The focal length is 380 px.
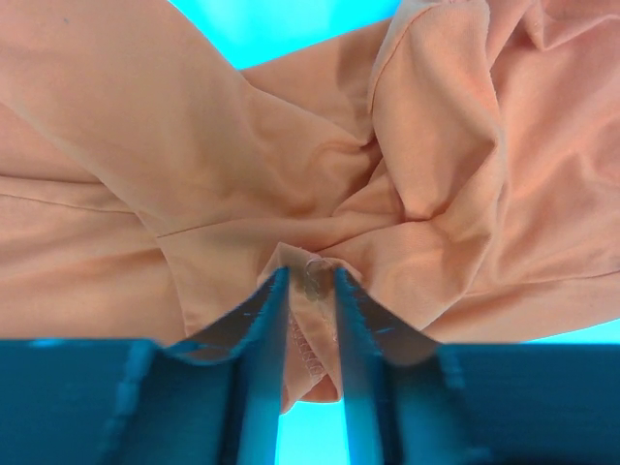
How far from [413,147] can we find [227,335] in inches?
4.39

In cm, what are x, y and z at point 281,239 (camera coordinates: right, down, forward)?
(-1.5, 0.2, 17.1)

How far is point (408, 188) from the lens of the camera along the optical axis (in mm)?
163

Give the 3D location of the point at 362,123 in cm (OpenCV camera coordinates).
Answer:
(2.2, -5.1, 17.3)

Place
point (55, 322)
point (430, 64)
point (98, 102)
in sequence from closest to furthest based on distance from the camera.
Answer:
point (430, 64), point (98, 102), point (55, 322)

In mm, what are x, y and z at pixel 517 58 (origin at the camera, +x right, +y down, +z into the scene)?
(96, -83, 177)

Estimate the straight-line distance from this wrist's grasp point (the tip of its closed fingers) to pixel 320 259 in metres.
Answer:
0.01

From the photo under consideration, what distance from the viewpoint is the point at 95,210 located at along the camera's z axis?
175 millimetres

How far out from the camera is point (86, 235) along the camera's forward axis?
176 millimetres

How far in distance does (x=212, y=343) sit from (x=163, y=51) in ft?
0.44

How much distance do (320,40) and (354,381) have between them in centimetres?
15.6

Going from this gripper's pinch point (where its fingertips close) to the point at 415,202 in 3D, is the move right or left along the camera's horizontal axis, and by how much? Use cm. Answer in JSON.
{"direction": "right", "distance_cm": 4.5}

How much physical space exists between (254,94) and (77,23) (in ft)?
0.25

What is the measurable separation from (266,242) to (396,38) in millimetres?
97

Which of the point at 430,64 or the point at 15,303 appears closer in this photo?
the point at 430,64

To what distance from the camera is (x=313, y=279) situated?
0.522 feet

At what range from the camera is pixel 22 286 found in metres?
0.18

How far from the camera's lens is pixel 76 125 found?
15.8cm

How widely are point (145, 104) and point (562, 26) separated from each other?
19.2 centimetres

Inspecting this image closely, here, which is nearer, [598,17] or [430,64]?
[430,64]

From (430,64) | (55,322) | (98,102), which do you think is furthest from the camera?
(55,322)

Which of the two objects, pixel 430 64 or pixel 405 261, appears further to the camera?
pixel 405 261

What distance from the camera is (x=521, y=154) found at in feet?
0.61

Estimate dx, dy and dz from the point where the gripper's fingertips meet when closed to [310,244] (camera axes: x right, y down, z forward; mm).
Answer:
(-1, -13, 22)

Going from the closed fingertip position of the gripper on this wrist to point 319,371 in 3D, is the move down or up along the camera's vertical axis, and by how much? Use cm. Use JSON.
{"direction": "down", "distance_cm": 4.3}

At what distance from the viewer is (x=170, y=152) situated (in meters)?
0.17

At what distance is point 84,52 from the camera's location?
0.517 feet
